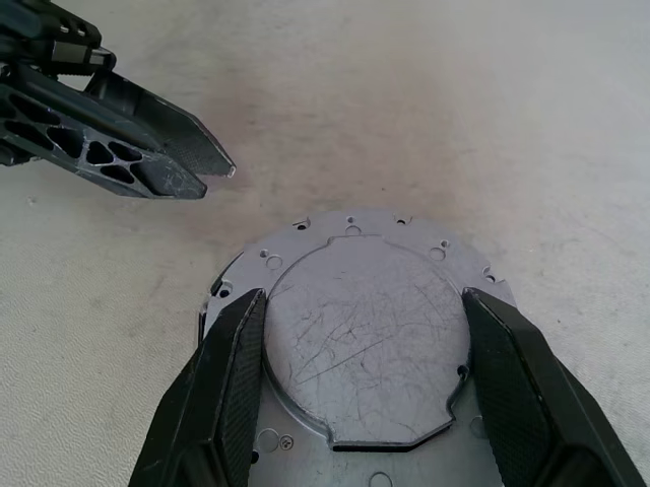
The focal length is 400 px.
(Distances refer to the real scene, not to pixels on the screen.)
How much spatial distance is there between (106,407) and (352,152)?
0.145m

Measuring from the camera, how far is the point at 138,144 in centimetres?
12.7

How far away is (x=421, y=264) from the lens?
0.113 meters

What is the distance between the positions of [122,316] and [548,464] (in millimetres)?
135

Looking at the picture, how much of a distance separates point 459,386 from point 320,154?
0.132 metres

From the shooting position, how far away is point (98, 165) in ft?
0.428

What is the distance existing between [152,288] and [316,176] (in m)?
0.086

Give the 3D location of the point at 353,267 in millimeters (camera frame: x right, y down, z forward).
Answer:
(9, 7, 113)

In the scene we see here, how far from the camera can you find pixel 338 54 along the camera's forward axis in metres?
0.252

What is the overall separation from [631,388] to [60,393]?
17.6 centimetres

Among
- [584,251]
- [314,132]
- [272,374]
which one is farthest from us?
[314,132]

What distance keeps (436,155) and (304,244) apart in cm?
10.4

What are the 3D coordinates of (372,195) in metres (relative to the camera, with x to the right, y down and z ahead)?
(0.023, -0.021, 0.180)

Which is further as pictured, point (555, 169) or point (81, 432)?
point (555, 169)

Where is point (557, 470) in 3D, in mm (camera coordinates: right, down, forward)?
(38, 37, 65)

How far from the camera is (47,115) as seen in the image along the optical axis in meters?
0.125

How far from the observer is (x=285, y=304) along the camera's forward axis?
10.6 centimetres

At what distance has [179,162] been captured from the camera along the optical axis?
13.3 cm

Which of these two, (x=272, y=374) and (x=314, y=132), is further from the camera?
(x=314, y=132)

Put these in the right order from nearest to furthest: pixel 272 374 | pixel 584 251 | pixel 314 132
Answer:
pixel 272 374 → pixel 584 251 → pixel 314 132

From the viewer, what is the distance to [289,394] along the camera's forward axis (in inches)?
3.58

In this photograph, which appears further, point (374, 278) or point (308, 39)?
point (308, 39)

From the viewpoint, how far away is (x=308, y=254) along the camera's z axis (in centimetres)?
11.7
